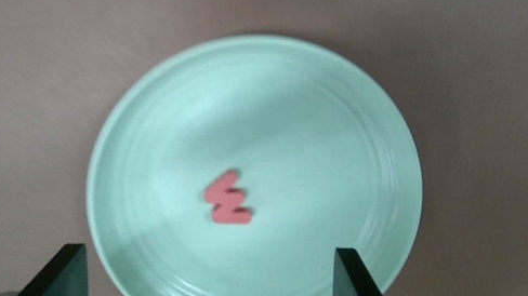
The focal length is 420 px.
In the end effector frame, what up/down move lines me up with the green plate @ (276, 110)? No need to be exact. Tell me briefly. Target offset 54 millimeters up.
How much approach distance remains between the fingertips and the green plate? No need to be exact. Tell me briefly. About 99 millimeters along the axis.
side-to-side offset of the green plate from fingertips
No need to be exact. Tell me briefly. Looks like 34 millimeters right.
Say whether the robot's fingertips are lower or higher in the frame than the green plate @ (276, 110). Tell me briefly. In the frame, the robot's fingertips appear lower than the green plate @ (276, 110).
